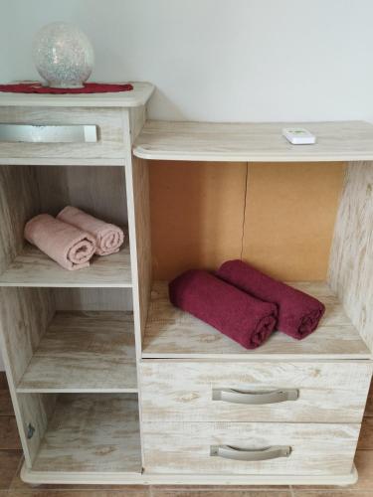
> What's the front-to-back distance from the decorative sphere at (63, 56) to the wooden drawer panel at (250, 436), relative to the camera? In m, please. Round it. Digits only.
0.3
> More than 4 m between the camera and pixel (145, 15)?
No
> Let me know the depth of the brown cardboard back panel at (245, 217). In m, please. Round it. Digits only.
2.2
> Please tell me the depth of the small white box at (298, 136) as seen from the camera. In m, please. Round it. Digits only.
1.8
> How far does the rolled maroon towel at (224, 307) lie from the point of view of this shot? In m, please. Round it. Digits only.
2.0
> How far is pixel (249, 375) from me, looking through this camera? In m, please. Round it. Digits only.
2.0
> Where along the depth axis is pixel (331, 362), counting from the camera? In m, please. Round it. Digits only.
1.9
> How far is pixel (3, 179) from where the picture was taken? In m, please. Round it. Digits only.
1.9
